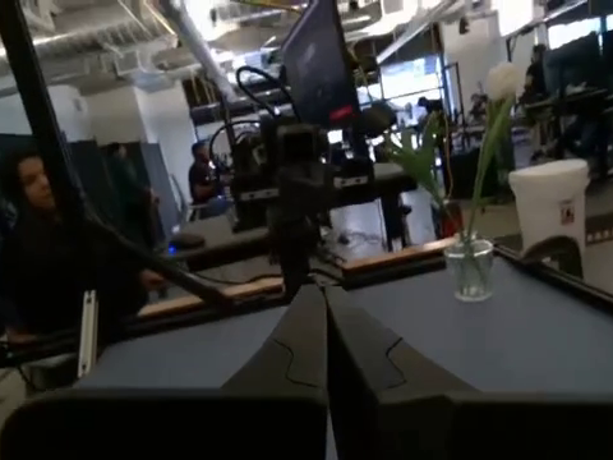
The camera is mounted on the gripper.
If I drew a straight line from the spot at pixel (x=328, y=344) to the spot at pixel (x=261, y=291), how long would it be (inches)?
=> The straight-line distance between the spot at pixel (x=328, y=344) and the spot at pixel (x=261, y=291) is 29.2 in.
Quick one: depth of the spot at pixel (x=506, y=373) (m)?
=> From the lens, the spot at pixel (x=506, y=373) is about 0.447 m away.
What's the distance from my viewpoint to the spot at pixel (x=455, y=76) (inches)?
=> From where the picture was taken, the spot at pixel (x=455, y=76) is about 179.6 in away.
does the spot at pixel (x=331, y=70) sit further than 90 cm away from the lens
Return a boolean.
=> True
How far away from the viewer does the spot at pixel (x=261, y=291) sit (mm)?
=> From the viewpoint of this photo, the spot at pixel (x=261, y=291) is 810 mm away.
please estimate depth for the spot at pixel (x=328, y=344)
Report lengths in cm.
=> The distance between the lens and the spot at pixel (x=328, y=344) is 8.1 cm.
